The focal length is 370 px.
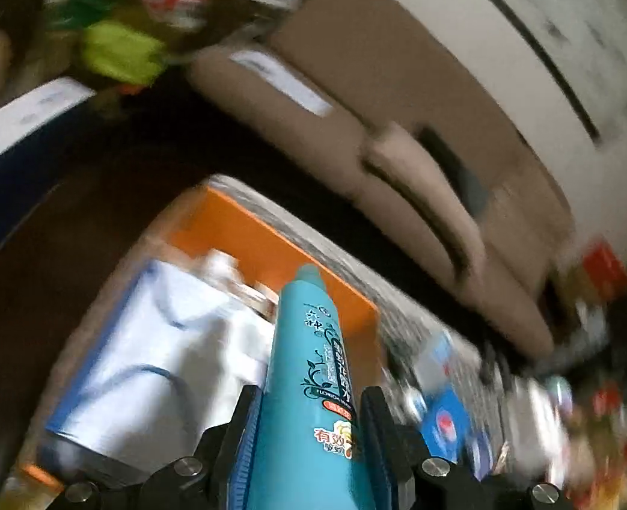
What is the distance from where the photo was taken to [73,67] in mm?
1008

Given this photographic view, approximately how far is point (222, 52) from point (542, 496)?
113.3cm

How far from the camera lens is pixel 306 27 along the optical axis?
1.325 metres

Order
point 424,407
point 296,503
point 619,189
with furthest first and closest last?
point 619,189 > point 424,407 > point 296,503

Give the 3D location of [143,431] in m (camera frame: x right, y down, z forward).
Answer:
(-0.093, 0.093, 0.170)

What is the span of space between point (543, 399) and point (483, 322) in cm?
67.8

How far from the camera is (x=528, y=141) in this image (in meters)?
1.691

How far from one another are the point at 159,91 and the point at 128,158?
0.748 feet

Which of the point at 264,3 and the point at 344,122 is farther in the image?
the point at 344,122

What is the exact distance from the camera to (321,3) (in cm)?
129.3

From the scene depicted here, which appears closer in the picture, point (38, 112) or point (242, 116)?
point (38, 112)

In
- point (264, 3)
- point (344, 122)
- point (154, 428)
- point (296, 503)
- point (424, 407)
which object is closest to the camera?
point (296, 503)

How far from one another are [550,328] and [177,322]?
1877 mm

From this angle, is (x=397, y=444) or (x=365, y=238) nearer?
(x=397, y=444)

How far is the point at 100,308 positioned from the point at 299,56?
143.5cm

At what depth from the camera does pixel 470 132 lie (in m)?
1.535

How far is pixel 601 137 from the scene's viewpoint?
1611mm

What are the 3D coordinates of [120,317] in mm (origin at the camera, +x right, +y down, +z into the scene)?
(-126, 38, 217)

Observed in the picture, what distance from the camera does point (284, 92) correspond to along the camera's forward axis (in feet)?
3.331

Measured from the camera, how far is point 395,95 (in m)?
1.451

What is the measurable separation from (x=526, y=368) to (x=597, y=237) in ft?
3.982

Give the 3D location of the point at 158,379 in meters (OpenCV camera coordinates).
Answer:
(-0.093, 0.072, 0.200)

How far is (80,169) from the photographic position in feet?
2.896
